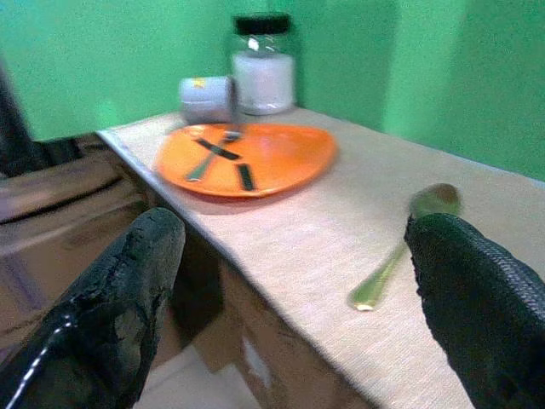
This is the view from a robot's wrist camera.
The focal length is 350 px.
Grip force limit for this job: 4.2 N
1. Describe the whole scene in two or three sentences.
Two dark gripper fingers reach over a pale tabletop, with a spoon lying near the right one. Farther back are an orange plate with a utensil and dark strips on it, a cup on its side and a jar with a dark lid. A green wall stands behind the table, and blurred brown boxes are at the left.
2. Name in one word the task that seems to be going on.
Grasping
3. Who's closer to the camera, the spot at pixel (397, 379) or the spot at pixel (358, 195)?
spot at pixel (397, 379)
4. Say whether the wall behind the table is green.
Yes, it is green.
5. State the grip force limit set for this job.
4.2 N
6. Which is the more faraway one, the white black-lidded jar at pixel (261, 75) or the round orange plate at pixel (248, 157)?
white black-lidded jar
